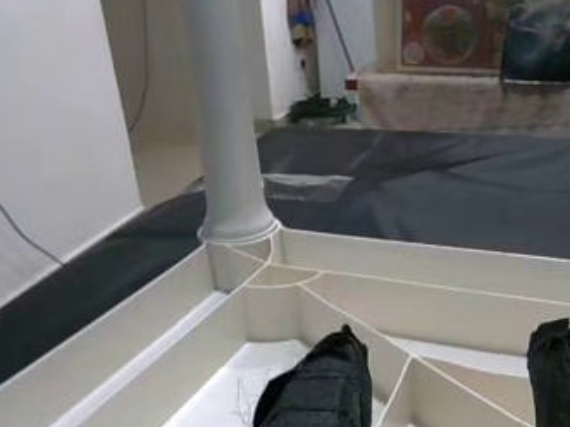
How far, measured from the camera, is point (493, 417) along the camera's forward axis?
26.1 cm

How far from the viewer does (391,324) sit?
389 mm

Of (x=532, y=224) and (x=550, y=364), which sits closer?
(x=550, y=364)

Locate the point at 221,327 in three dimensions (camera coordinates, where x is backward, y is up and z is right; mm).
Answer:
(-388, -63, -34)

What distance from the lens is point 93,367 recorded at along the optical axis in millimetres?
358

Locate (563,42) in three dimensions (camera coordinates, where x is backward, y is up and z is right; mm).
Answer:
(-1050, 262, 425)

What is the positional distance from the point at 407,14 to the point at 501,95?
0.660 ft

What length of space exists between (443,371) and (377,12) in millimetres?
982

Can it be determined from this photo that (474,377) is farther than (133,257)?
No

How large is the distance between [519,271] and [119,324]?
0.706ft

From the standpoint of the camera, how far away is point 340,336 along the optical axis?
4.04 inches

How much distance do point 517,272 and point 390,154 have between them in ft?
1.20

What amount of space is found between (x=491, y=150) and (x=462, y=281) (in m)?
0.36

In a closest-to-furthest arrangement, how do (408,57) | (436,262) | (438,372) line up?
(438,372)
(436,262)
(408,57)

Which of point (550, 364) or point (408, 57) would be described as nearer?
point (550, 364)

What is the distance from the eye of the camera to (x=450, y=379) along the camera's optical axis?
0.28 metres

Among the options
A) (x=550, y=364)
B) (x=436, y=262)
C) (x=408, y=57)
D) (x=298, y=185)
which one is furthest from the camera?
(x=408, y=57)

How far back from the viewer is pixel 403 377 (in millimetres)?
297

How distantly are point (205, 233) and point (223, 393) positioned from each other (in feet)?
0.43

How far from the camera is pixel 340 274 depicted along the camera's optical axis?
1.271 ft

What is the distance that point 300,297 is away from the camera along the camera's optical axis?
39.2 centimetres

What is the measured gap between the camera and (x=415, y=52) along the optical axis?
3.790ft

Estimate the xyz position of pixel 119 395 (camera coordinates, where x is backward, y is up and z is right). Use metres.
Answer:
(-0.325, -0.082, -0.073)
